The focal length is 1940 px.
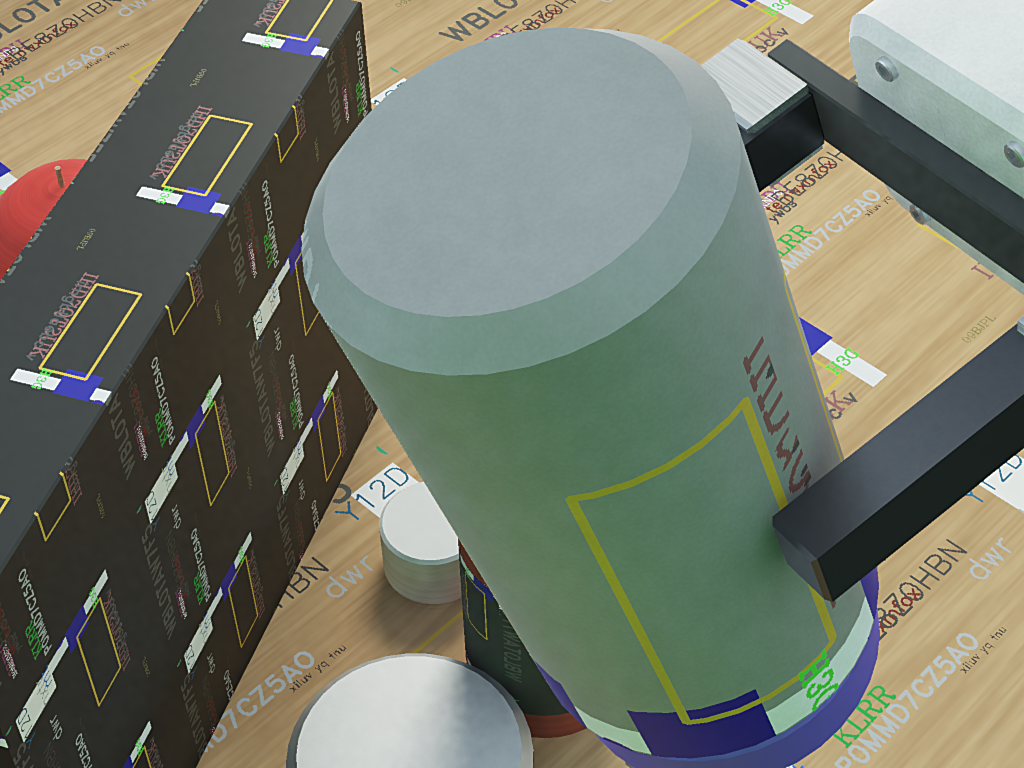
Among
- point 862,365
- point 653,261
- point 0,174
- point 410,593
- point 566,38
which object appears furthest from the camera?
point 0,174

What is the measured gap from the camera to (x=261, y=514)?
705mm

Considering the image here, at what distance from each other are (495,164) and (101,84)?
27.97 inches

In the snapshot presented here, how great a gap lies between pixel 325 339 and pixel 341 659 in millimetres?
121

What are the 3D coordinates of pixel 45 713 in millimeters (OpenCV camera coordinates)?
(-136, 96, 566)

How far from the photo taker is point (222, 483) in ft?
2.17

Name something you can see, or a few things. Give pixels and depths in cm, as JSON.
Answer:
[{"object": "cylinder", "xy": [419, 547], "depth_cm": 73.1}]

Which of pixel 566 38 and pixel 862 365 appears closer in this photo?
pixel 566 38

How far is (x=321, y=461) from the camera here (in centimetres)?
75.8

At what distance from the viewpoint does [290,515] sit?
73.7 cm

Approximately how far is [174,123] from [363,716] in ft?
0.70

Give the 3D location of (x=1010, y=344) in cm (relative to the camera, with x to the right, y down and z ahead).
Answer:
(8.4, -0.7, 32.7)

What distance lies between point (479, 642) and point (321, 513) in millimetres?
120

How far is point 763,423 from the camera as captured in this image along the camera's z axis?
309mm

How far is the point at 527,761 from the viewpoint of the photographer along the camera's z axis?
2.168 ft

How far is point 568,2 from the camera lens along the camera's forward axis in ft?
3.29

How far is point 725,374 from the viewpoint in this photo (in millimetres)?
295

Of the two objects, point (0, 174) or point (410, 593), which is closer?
point (410, 593)
